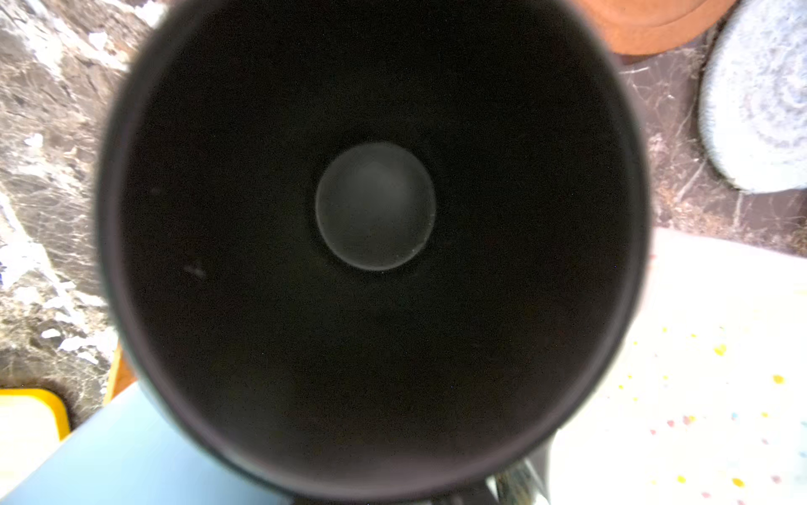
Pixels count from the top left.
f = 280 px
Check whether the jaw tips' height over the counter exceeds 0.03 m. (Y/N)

Y

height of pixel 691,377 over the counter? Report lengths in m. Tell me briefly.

Its height is 0.067 m.

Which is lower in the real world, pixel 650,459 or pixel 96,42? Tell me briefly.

It's pixel 96,42.

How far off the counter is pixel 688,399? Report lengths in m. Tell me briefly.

It's 0.068 m up.

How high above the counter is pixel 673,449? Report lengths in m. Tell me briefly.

Its height is 0.074 m.

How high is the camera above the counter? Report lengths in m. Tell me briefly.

It's 0.147 m up.

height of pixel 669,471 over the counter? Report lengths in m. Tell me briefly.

It's 0.078 m up.

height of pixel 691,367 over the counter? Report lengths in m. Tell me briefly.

Its height is 0.066 m.

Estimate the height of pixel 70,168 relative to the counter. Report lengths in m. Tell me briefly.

Its height is 0.000 m.

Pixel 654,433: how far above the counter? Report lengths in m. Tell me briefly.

It's 0.068 m up.

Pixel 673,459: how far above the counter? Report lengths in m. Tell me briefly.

Its height is 0.076 m.

